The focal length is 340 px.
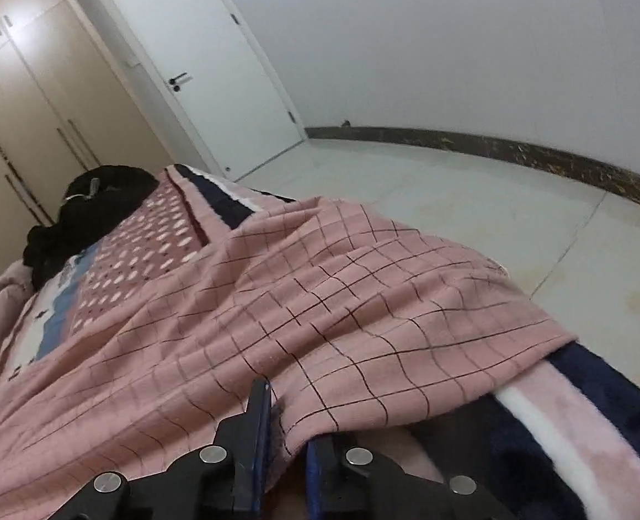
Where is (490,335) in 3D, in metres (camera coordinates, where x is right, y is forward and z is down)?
(0.073, 0.128, 0.029)

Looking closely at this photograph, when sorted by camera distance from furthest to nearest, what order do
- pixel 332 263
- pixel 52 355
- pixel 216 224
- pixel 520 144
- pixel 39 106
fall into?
pixel 39 106 → pixel 520 144 → pixel 216 224 → pixel 52 355 → pixel 332 263

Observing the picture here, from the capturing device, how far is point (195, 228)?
42.1 cm

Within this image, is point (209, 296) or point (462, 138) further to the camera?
point (462, 138)

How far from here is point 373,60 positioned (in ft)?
5.19

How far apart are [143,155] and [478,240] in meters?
1.80

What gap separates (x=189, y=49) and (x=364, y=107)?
1.44 meters

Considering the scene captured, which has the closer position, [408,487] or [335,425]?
[408,487]

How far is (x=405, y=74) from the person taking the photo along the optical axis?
4.822 ft

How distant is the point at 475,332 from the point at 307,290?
0.09m

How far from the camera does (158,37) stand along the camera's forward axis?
1.97 metres

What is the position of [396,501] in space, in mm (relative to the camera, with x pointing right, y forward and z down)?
(19, 59, 51)

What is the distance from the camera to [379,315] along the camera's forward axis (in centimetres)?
14.2

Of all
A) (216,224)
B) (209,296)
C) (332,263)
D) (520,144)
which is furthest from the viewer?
(520,144)

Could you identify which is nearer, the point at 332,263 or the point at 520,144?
the point at 332,263

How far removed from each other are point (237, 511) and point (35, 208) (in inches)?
86.28

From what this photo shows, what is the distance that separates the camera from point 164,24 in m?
1.95

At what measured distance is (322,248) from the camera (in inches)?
8.44

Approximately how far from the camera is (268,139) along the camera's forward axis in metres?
2.70

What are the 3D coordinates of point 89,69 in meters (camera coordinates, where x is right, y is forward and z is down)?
(-1.269, 1.409, -1.180)

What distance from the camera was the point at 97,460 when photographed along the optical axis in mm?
134

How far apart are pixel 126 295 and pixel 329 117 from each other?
2.31 m

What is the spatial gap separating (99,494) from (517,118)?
1494 mm
